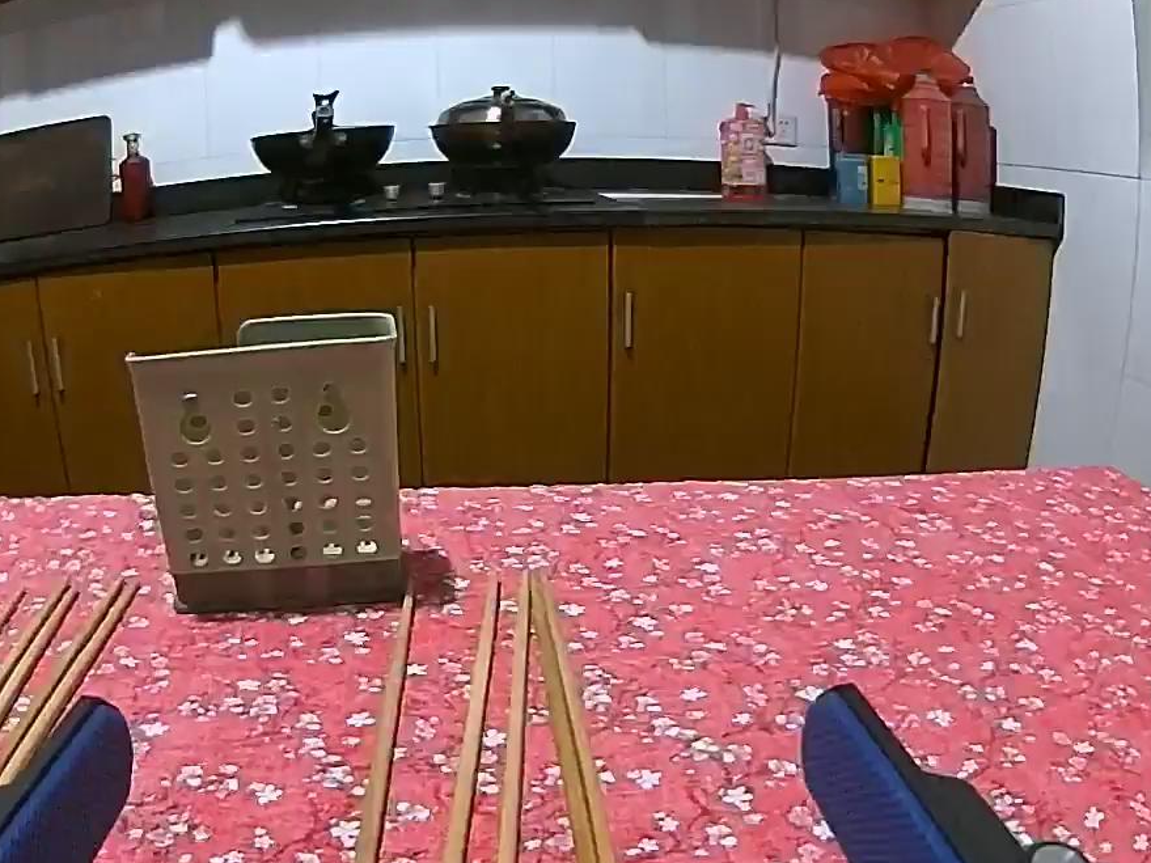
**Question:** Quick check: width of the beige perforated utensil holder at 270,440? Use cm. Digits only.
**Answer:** 12.7

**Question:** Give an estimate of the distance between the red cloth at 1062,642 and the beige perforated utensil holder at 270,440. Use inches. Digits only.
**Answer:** 17.2

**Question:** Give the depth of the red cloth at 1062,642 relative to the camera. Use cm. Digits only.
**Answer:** 34.6

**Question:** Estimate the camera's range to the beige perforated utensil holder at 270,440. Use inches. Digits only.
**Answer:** 15.4

